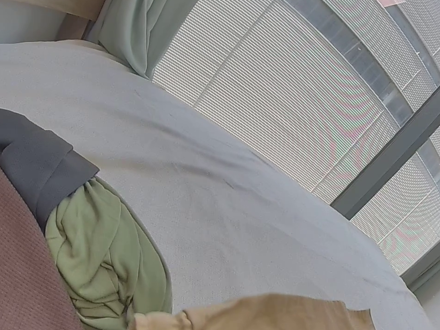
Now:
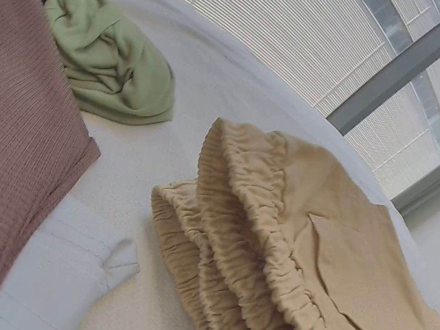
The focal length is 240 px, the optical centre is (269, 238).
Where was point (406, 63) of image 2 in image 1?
[410, 134]
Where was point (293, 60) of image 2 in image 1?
[300, 147]
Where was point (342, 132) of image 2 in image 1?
[351, 213]
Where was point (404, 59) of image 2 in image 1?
[407, 130]
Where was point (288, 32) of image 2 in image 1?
[293, 122]
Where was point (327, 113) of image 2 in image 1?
[337, 192]
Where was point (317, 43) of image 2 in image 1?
[320, 129]
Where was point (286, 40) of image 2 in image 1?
[291, 130]
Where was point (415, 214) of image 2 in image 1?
[434, 278]
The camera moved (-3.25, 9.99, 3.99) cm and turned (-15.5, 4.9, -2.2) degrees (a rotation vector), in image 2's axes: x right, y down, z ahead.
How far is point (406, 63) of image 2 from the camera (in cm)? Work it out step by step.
Match in image 1: (410, 134)
Lens distortion: too large to triangulate
Depth ≈ 107.7 cm
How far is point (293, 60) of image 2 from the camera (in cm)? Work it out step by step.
Match in image 1: (300, 147)
Lens distortion: too large to triangulate
Depth ≈ 107.0 cm
